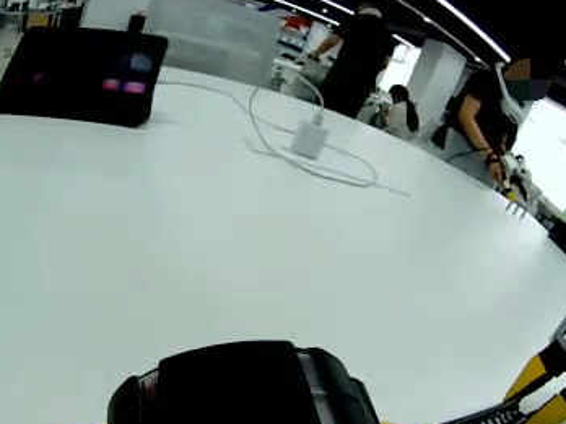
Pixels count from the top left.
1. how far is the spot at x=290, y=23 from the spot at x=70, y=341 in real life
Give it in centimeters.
Roughly 684.2 centimeters.
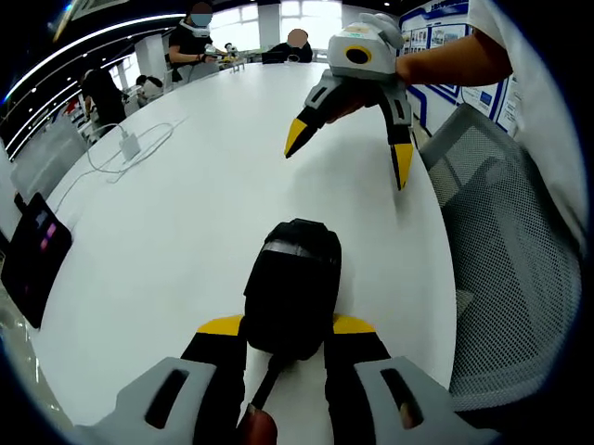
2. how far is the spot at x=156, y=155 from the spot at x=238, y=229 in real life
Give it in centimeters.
Roughly 29.9 centimeters.
